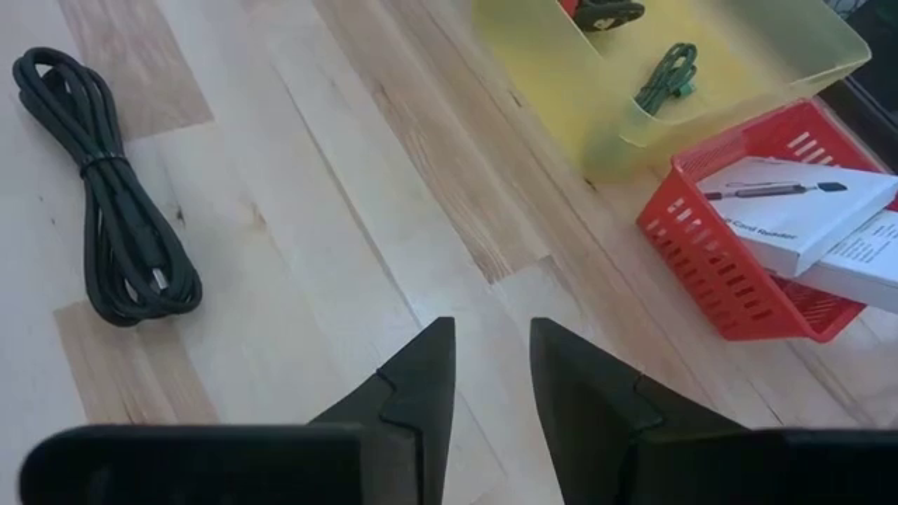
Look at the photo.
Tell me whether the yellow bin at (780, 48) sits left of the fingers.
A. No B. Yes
A

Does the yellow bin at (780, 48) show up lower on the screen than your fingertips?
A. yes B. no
B

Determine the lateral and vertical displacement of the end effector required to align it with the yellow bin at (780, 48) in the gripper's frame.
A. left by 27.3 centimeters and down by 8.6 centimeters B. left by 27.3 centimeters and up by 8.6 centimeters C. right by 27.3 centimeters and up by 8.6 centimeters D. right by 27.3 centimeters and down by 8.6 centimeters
C

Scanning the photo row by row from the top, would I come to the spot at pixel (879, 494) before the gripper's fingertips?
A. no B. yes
A

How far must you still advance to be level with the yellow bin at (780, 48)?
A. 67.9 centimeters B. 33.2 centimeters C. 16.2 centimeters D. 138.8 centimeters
B

